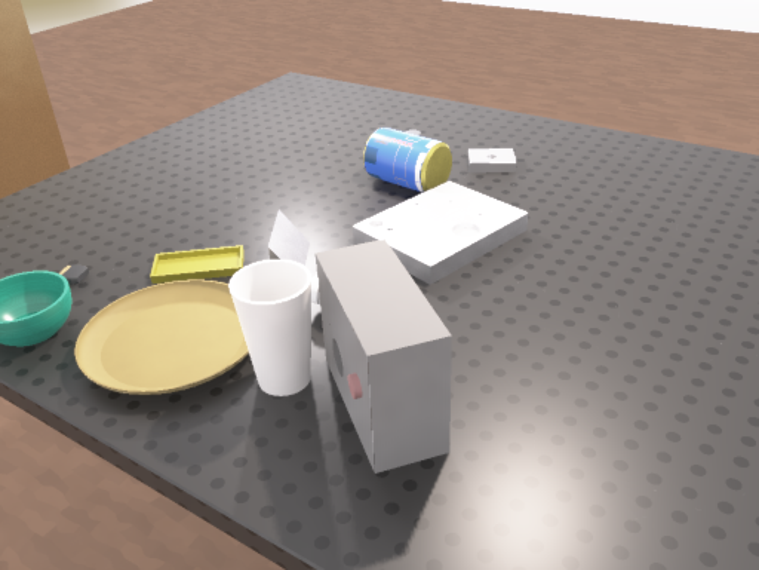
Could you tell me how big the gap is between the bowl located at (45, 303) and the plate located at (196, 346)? 0.03 m.
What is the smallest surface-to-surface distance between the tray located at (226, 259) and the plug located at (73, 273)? 0.08 m.
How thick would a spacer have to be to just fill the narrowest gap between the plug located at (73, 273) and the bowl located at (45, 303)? 0.04 m.
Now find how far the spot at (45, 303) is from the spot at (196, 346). 0.21 m.
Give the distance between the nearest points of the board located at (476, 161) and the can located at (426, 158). 0.05 m.
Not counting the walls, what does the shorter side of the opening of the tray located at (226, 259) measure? 0.05 m.
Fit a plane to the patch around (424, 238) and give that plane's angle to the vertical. 90°.
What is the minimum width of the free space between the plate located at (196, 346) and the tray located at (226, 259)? 0.03 m.
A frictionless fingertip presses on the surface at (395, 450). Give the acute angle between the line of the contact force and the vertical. 90°.
